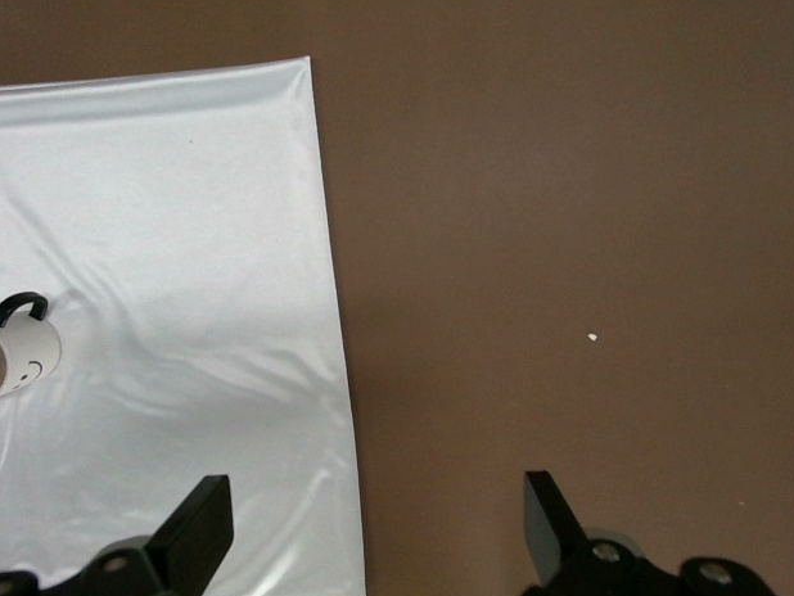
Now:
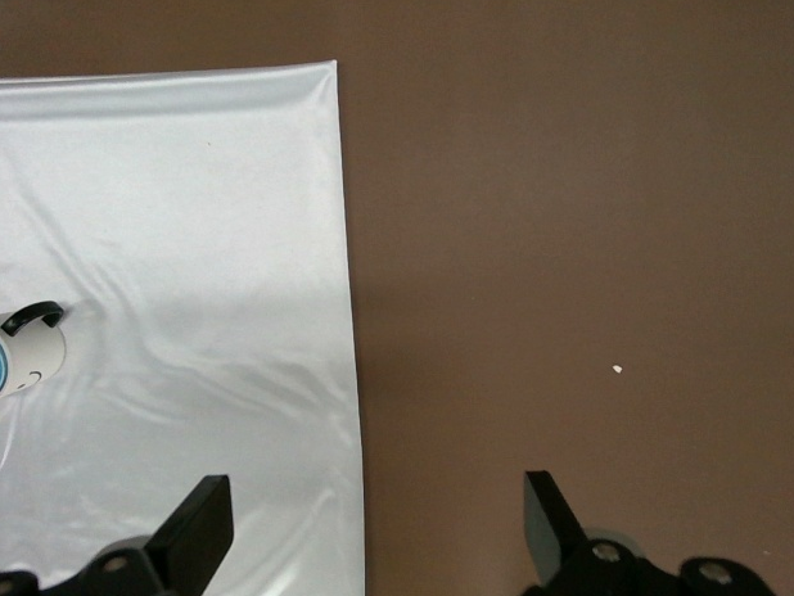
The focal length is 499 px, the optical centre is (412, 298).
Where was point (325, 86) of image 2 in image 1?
[300, 81]
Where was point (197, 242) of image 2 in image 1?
[184, 237]
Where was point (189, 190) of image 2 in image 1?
[174, 187]
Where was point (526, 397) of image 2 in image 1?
[508, 369]
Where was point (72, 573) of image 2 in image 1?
[74, 571]
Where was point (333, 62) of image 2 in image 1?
[306, 58]
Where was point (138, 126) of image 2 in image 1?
[120, 128]
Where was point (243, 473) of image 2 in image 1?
[240, 460]
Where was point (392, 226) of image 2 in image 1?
[371, 212]
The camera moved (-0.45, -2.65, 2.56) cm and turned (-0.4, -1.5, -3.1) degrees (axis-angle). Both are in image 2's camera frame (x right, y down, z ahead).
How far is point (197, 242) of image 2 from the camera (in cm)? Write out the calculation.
In image 1: (184, 237)
Lens distortion: small
Corrected for the turn = (184, 237) rotated by (0.4, 1.5, 3.1) degrees = (203, 222)
Parallax in y = 222 − 242 = -20 px
Pixels from centre = 222 − 298 = -76 px
Depth = (focal length × move down − pixels from centre × move ahead) / parallax = (499 × (-2.65) − (-76) × 2.56) / (-20) = (-1322.35 − (-194.56)) / (-20) = -1127.79 / (-20) = 56.4 cm
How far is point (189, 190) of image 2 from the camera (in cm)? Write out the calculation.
In image 1: (174, 187)
Lens distortion: small
Corrected for the turn = (174, 187) rotated by (0.4, 1.5, 3.1) degrees = (196, 172)
Parallax in y = 172 − 190 = -18 px
Pixels from centre = 172 − 298 = -126 px
Depth = (focal length × move down − pixels from centre × move ahead) / parallax = (499 × (-2.65) − (-126) × 2.56) / (-18) = (-1322.35 − (-322.56)) / (-18) = -999.79 / (-18) = 55.5 cm
